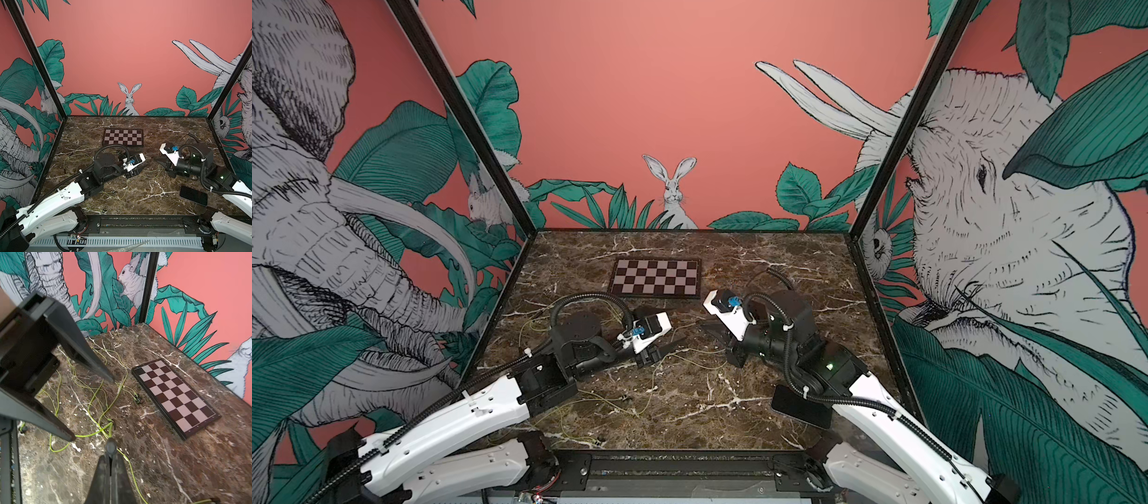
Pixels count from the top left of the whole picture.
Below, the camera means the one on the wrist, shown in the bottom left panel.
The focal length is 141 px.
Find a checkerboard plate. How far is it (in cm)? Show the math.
Location: (175, 395)
Opposite edges: (149, 362), (202, 428)
Size in the image = sqrt((202 - 149)**2 + (428 - 362)**2) = 85 px
True size ~ 27.3 cm
Distance = focal length * true size / size in the image = 141 * 27.3 / 85 = 45.3 cm
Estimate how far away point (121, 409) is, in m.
0.458
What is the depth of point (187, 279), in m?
0.576
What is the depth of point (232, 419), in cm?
44.8
